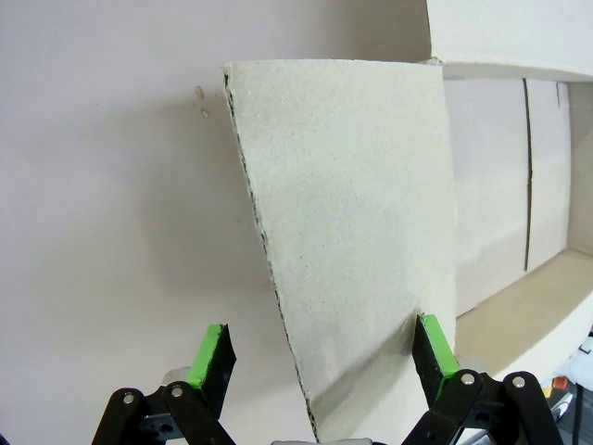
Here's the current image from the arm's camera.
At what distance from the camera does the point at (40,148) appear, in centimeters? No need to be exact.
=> I'd say 18cm.
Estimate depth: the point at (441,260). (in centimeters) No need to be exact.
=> Looks like 15cm.
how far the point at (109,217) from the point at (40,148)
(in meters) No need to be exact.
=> Estimated: 0.07m.
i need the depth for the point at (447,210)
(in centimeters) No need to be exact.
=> 14cm, roughly.
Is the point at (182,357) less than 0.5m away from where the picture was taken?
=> yes
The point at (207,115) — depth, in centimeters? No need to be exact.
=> I'd say 21cm.
